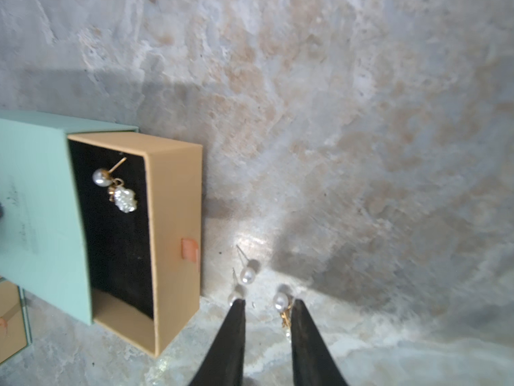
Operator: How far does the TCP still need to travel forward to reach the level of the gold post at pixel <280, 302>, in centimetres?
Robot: The gold post at pixel <280, 302> is 1.4 cm ahead.
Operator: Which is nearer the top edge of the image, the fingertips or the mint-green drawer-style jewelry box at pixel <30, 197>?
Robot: The mint-green drawer-style jewelry box at pixel <30, 197> is closer to the top edge than the fingertips.
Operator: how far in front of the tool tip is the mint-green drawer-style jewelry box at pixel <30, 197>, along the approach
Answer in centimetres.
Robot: Roughly 3.3 cm.
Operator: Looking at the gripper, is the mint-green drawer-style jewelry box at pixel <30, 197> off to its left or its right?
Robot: For the mint-green drawer-style jewelry box at pixel <30, 197>, it's left.
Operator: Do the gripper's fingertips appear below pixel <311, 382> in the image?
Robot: No.
